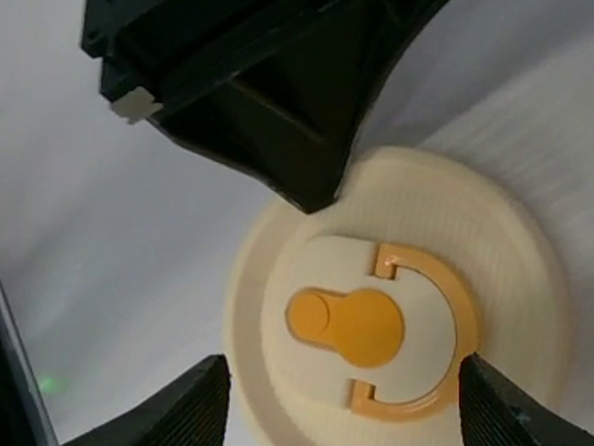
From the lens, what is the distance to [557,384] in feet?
0.578

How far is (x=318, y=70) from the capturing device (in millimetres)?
170

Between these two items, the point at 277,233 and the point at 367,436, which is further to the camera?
the point at 277,233

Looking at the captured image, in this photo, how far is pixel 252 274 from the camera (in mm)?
236

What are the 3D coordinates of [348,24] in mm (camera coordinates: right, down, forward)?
(12, -46, 159)

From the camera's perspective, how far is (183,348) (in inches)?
10.41

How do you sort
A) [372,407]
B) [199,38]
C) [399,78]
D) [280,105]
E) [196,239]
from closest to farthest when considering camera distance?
[199,38], [280,105], [372,407], [399,78], [196,239]

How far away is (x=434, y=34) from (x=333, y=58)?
0.225 feet

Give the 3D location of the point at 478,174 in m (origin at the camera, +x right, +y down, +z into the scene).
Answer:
(0.054, -0.014, 0.193)

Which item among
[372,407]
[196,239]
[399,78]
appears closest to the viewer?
[372,407]

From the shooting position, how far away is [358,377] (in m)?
0.204

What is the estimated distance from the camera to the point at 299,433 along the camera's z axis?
0.217 metres

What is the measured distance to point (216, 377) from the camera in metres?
0.131

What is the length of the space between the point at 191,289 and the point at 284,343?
59 millimetres

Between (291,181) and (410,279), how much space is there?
0.047 meters

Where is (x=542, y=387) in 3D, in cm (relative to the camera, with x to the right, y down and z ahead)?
(6.9, 4.6, 17.6)

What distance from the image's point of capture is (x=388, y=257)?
7.97 inches

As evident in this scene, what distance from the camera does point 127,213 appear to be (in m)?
0.288

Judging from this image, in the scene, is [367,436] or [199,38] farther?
[367,436]

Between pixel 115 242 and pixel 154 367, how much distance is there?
0.186 ft

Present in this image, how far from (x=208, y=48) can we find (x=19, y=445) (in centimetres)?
23.1

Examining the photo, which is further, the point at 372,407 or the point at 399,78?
the point at 399,78

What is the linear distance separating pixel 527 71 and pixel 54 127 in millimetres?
216
